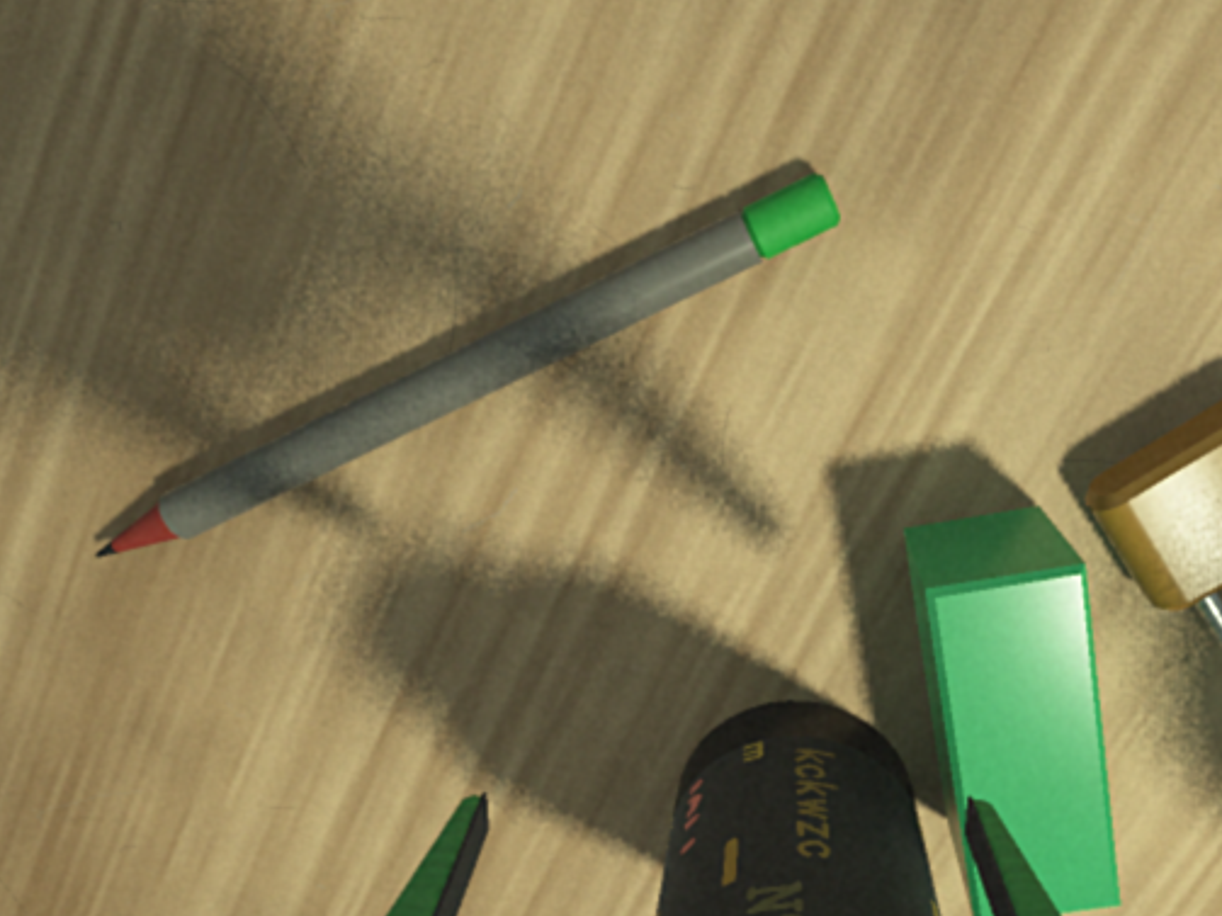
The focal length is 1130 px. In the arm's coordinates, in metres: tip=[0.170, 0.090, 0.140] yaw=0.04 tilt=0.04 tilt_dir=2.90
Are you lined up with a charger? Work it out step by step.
Charger: at (1220, 506)
Spot straight below the gripper: (742, 634)
Error right in the image ≈ 0.081 m
Error up in the image ≈ 0.032 m
Image right, in the arm's axes = (cos(yaw), sin(yaw)) = (cos(0.04), sin(0.04)) = (0.999, 0.040)
Image up, in the arm's axes = (-sin(yaw), cos(yaw)) = (-0.040, 0.999)
Move = error right × image right + error up × image up = 0.081 × (0.999, 0.040) + 0.032 × (-0.040, 0.999) = (0.080, 0.035) m
New position = tip + move = (0.170, 0.090) + (0.080, 0.035) = (0.250, 0.125) m
Length of the move = √(0.080² + 0.035²) = 0.087 m
Lined up (within 0.02 m)? 0.087 ≥ 0.02, so no
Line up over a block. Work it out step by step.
Block: at (1016, 698)
Spot straight below the gripper: (742, 634)
Error right in the image ≈ 0.045 m
Error up in the image ≈ 0.005 m, ignoring height (the point only appears below the landing spot because of the viewpoint)
Image right, in the arm's axes = (cos(yaw), sin(yaw)) = (cos(0.04), sin(0.04)) = (0.999, 0.040)
Image up, in the arm's axes = (-sin(yaw), cos(yaw)) = (-0.040, 0.999)
Move = error right × image right + error up × image up = 0.045 × (0.999, 0.040) + 0.005 × (-0.040, 0.999) = (0.045, 0.007) m
New position = tip + move = (0.170, 0.090) + (0.045, 0.007) = (0.215, 0.097) m
Length of the move = √(0.045² + 0.007²) = 0.046 m
Lined up already (within 0.02 m)? 0.046 ≥ 0.02, so no
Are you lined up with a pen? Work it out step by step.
Pen: at (489, 363)
Spot straight below the gripper: (742, 634)
Error right in the image ≈ -0.043 m
Error up in the image ≈ 0.053 m
Image right, in the arm's axes = (cos(yaw), sin(yaw)) = (cos(0.04), sin(0.04)) = (0.999, 0.040)
Image up, in the arm's axes = (-sin(yaw), cos(yaw)) = (-0.040, 0.999)
Move = error right × image right + error up × image up = -0.043 × (0.999, 0.040) + 0.053 × (-0.040, 0.999) = (-0.045, 0.051) m
New position = tip + move = (0.170, 0.090) + (-0.045, 0.051) = (0.125, 0.141) m
Length of the move = √((-0.045)² + 0.051²) = 0.068 m
Lined up (within 0.02 m)? 0.068 ≥ 0.02, so no
